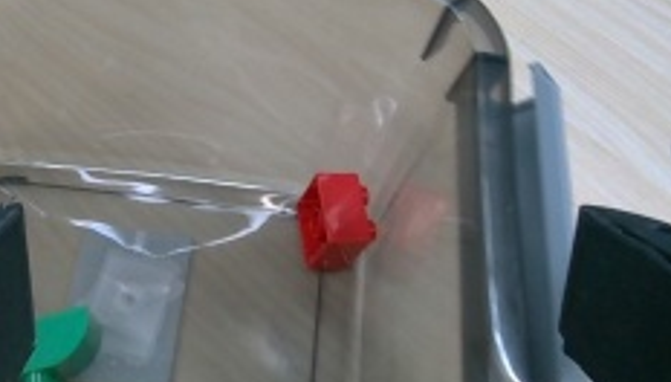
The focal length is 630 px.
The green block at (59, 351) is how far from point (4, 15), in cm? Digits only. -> 12.5
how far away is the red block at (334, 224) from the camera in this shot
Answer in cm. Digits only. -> 25.5
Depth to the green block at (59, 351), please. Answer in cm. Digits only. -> 22.0
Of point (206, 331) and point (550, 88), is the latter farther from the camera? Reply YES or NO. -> NO.
